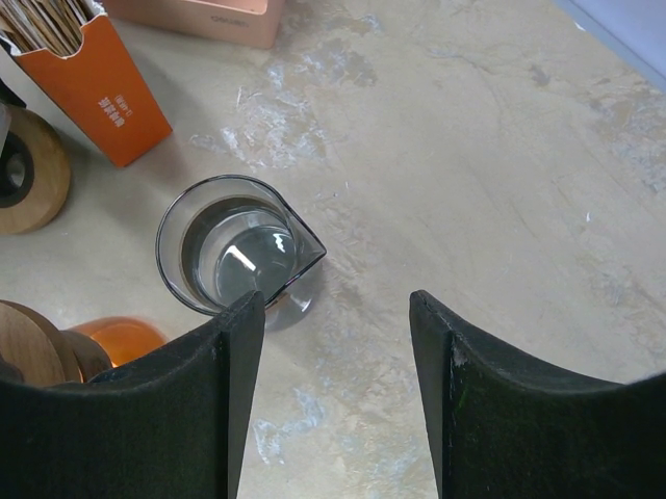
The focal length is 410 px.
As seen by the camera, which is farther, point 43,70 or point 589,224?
point 589,224

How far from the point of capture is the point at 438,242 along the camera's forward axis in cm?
33.9

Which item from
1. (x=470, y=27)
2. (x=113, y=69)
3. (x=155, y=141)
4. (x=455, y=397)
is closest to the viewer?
(x=455, y=397)

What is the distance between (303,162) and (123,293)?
0.18 m

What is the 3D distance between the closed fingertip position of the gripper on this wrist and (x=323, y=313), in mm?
179

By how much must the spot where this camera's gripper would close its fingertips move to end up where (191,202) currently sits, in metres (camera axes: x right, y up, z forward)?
(-0.071, 0.041, 0.048)

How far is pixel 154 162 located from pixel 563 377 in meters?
0.35

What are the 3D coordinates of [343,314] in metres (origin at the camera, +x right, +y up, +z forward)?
(0.003, -0.047, 0.326)

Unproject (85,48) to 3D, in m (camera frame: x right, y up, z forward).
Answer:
(-0.144, 0.117, 0.229)

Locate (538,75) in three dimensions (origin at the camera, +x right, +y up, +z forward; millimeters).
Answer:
(182, 164, 370)

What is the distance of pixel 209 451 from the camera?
0.09 m

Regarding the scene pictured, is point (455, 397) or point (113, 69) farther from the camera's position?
point (113, 69)

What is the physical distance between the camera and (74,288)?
1.059ft

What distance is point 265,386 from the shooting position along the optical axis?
31.4 centimetres

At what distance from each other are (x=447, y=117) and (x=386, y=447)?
279mm

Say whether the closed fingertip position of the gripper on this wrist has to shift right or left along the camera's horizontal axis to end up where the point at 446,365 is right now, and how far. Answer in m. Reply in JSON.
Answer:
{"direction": "right", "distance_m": 0.027}

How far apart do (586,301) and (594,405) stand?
339mm

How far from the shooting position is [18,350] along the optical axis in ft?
0.58

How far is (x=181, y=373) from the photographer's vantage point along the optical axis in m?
0.08

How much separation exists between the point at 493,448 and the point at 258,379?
0.27m

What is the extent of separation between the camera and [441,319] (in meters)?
0.11

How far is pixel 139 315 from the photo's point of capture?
0.32 metres

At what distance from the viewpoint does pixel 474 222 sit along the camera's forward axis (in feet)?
1.12

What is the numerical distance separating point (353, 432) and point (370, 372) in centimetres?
4.7

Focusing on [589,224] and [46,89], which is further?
[589,224]

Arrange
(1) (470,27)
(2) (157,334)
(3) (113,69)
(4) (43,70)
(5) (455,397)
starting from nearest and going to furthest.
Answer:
(5) (455,397) → (4) (43,70) → (3) (113,69) → (2) (157,334) → (1) (470,27)

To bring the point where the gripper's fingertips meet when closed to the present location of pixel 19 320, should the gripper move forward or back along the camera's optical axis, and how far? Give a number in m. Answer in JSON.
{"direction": "forward", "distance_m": 0.031}
